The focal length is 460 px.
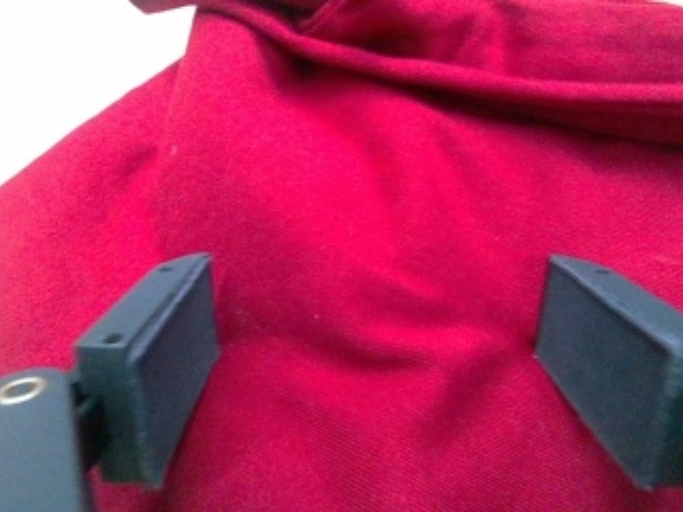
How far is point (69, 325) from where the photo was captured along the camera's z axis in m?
0.096

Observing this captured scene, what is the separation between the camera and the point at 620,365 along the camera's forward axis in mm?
74

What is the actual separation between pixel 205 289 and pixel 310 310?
0.022 meters

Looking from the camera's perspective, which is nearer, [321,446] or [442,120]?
[321,446]

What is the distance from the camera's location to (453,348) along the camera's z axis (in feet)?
0.311

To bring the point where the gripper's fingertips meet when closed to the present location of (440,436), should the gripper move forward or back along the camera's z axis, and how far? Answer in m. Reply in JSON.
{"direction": "back", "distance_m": 0.026}

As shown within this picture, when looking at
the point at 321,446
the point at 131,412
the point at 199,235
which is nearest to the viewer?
the point at 131,412

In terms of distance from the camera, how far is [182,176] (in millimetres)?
116

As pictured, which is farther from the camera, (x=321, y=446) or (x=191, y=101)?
(x=191, y=101)

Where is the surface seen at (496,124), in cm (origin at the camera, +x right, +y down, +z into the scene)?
(4.5, -3.8, 13.6)

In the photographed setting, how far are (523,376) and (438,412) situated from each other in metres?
0.020

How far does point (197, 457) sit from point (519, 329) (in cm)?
7.0

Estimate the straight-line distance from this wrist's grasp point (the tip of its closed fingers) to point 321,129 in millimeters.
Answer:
56

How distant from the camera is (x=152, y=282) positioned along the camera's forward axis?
0.085 meters

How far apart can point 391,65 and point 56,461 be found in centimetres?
13.1

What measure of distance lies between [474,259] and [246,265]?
2.03 inches

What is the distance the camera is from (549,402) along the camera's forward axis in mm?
91

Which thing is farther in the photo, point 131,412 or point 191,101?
point 191,101

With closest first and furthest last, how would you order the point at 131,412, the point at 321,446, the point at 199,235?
the point at 131,412 < the point at 321,446 < the point at 199,235

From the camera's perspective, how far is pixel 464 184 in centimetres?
12.0

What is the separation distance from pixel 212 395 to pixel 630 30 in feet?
0.465

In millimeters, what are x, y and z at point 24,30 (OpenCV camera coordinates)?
(-148, -105, 213)

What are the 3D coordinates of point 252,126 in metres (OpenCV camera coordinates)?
(-0.024, -0.035, 0.124)

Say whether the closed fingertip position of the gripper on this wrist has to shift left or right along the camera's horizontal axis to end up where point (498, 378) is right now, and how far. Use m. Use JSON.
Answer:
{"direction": "right", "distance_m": 0.023}

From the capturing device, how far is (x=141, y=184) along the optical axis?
130mm

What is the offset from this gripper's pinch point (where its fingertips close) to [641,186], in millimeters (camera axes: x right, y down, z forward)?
(67, -25, 3)

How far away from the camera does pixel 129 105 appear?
149 mm
